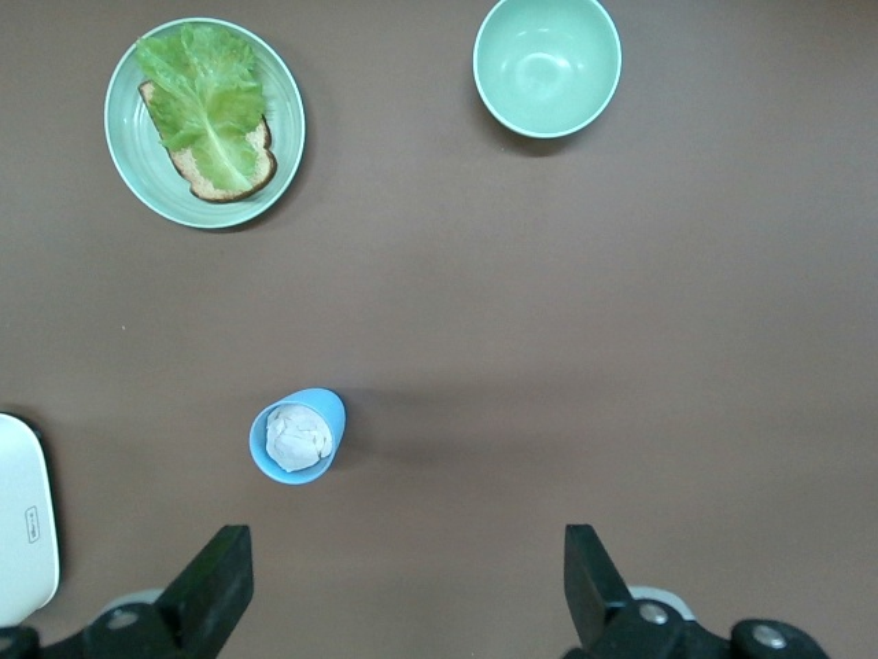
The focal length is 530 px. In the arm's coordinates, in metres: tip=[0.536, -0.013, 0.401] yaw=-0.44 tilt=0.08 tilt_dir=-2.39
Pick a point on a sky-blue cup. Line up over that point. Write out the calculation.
Sky-blue cup: at (321, 401)
Where the gripper would land: (444, 332)
Gap right in the image ≈ -0.119 m
Gap up in the image ≈ -0.056 m
Image right, in the arm's axes = (cos(yaw), sin(yaw)) = (cos(-0.44), sin(-0.44)) = (0.905, -0.426)
Image up, in the arm's axes = (-sin(yaw), cos(yaw)) = (0.426, 0.905)
Move = gap right × image right + gap up × image up = -0.119 × (0.905, -0.426) + (-0.056) × (0.426, 0.905) = (-0.132, 0.000) m
Goal = tip + move = (0.536, -0.013) + (-0.132, 0.000) = (0.404, -0.013) m
Length of the move = √((-0.132)² + 0.000²) = 0.132 m
Lined up before the move (within 0.02 m)? 0.132 ≥ 0.02, so no
